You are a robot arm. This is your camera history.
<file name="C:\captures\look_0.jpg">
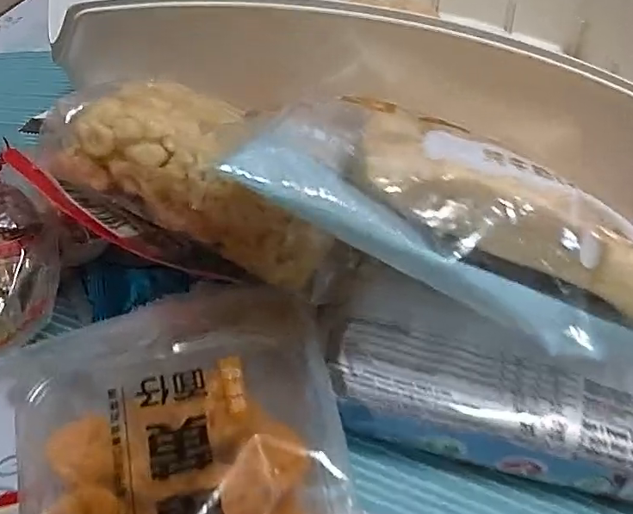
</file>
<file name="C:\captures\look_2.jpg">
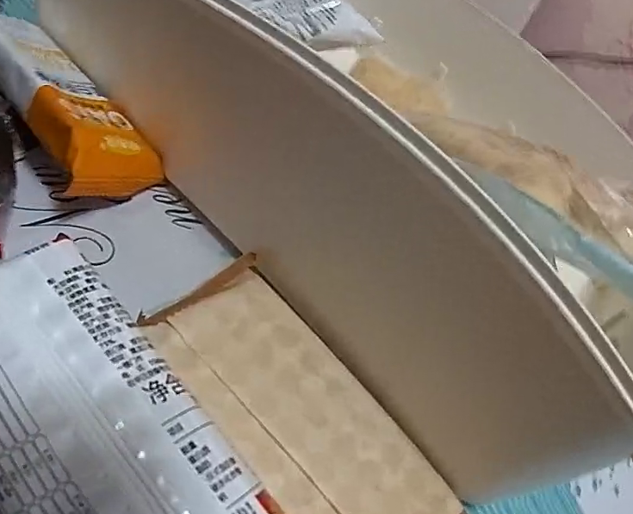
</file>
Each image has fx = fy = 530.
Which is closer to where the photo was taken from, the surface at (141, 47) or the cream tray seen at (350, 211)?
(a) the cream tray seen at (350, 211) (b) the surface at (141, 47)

(a) the cream tray seen at (350, 211)

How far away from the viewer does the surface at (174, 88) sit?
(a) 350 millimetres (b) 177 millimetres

(b) 177 millimetres

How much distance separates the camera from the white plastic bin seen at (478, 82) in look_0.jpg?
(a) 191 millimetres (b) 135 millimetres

(a) 191 millimetres

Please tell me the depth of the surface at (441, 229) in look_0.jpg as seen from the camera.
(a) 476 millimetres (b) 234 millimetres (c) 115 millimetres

(c) 115 millimetres

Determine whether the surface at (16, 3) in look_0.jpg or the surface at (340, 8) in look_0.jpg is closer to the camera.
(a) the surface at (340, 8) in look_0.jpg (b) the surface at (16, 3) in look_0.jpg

(a) the surface at (340, 8) in look_0.jpg

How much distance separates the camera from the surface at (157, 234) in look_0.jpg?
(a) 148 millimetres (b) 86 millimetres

(a) 148 millimetres

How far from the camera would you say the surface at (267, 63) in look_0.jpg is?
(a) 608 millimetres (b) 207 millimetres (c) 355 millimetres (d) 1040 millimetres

(b) 207 millimetres

